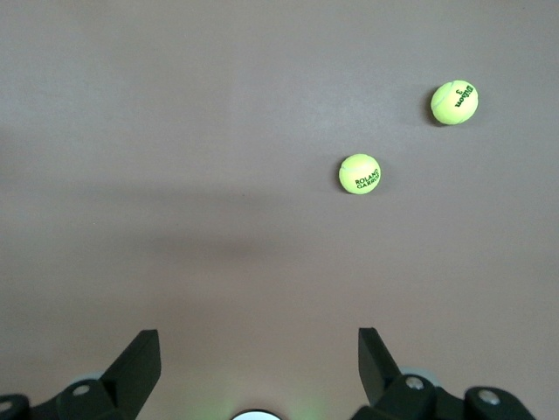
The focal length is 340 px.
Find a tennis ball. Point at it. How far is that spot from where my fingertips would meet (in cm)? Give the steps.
Where the fingertips would meet: at (259, 334), depth ≈ 16.4 cm
Tennis ball: at (455, 100), depth ≈ 52.8 cm
Forward = object depth - fingertip depth = 52.8 - 16.4 = 36.4 cm
Right of the fingertips ≈ 28.5 cm
Down from the fingertips ≈ -23.5 cm
Straight-line distance = √(forward² + right² + down²) = √(36.4² + 28.5² + (-23.5)²) = 51.9 cm
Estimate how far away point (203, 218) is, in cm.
63.3
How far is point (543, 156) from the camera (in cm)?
59.6
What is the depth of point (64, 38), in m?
0.580
